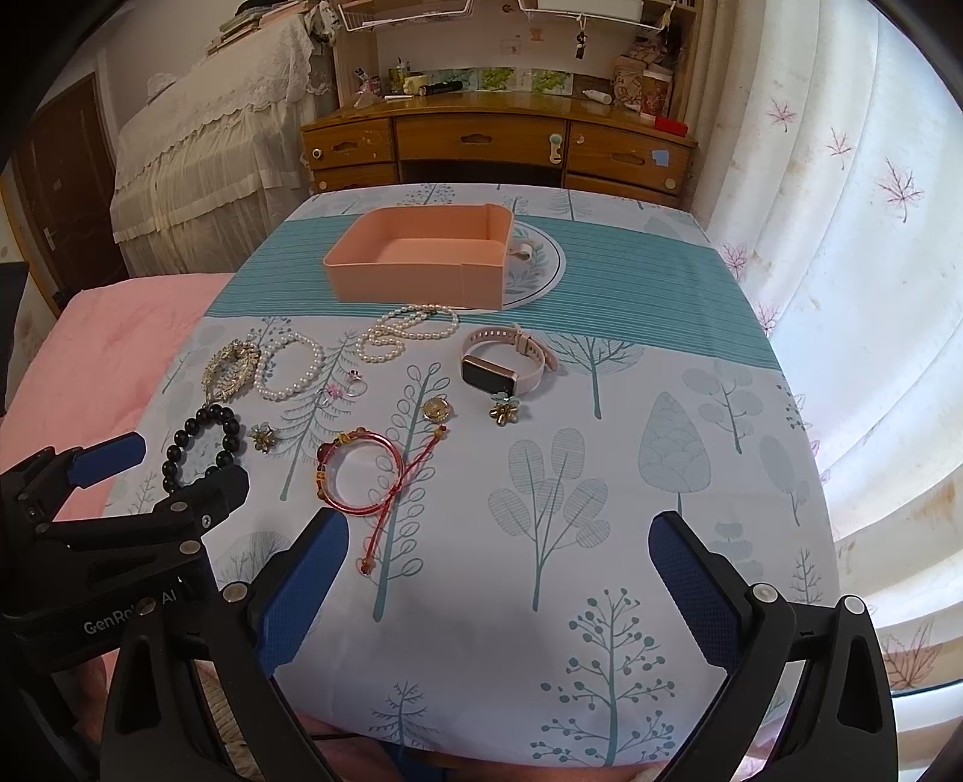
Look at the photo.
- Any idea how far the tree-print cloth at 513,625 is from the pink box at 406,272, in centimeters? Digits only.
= 28.5
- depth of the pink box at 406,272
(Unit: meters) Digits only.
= 0.302
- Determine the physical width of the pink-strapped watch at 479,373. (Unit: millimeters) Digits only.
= 74
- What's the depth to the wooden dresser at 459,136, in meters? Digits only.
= 0.809
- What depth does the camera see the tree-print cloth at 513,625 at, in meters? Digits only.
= 0.184
